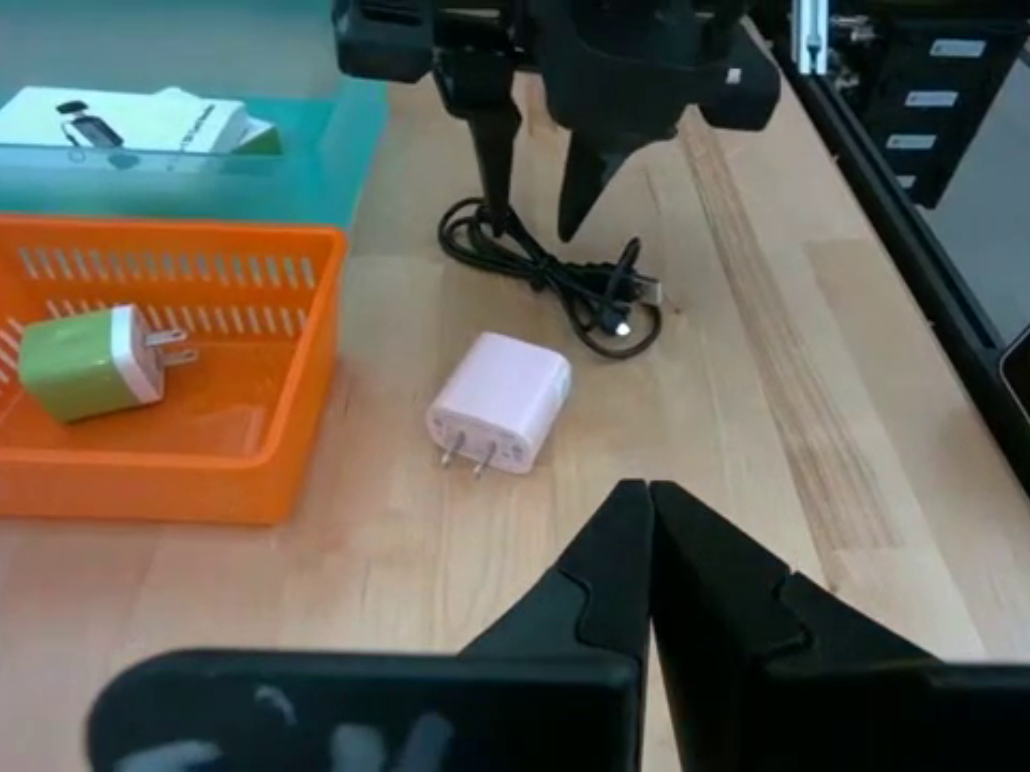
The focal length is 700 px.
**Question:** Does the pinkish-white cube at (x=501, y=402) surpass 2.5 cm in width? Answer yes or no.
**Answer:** yes

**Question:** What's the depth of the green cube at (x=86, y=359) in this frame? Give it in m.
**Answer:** About 0.251 m.

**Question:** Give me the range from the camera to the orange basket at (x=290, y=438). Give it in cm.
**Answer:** Its depth is about 22.3 cm.

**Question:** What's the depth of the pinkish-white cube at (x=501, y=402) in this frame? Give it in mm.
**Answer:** About 256 mm from the camera.

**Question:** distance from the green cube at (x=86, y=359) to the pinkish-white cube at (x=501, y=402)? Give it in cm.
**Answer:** Looks like 15.2 cm.

